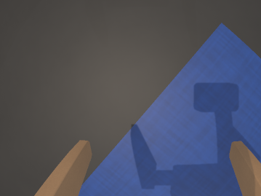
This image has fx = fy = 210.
<question>Estimate the distance that separates the surface at x=6, y=135 and the surface at x=4, y=177. (in mm) No need to be exact. Answer in JSON.</question>
<answer>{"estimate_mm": 65}</answer>
<question>distance camera the surface at x=84, y=84
(in mm) No need to be exact. Answer in JSON.</question>
<answer>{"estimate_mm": 231}</answer>
<question>What distance separates the surface at x=6, y=135 from the camera in mm? No need to be exact. Answer in JSON.</question>
<answer>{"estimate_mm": 250}</answer>
<question>Where along the depth axis is the surface at x=4, y=177, counting from the camera in mm? No need to be exact. Answer in JSON.</question>
<answer>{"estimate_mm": 253}</answer>
<question>The surface at x=181, y=69 is how far from the camera in mm? No need to be exact. Answer in JSON.</question>
<answer>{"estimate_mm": 215}</answer>
<question>Estimate how far from the lens the surface at x=176, y=152 is. (in mm) No need to be exact. Answer in JSON.</question>
<answer>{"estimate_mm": 217}</answer>
